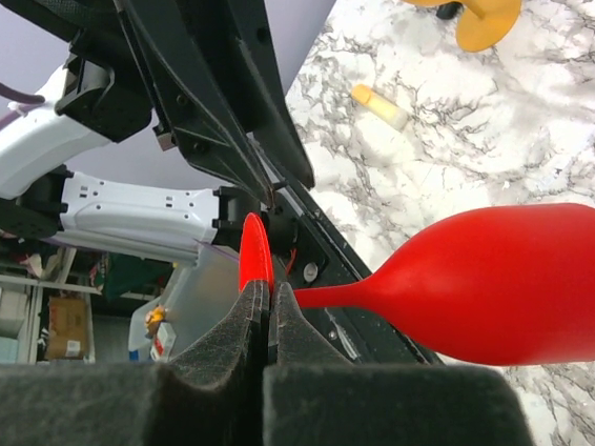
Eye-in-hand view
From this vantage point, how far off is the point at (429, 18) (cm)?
About 54.6 centimeters.
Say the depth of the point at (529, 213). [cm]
The point at (529, 213) sits about 19.3 centimeters away.
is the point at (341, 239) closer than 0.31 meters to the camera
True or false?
false
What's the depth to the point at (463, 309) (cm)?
I'd say 17.1 centimeters.
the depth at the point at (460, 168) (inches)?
Maybe 18.1 inches.
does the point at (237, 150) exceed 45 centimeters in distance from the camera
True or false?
false
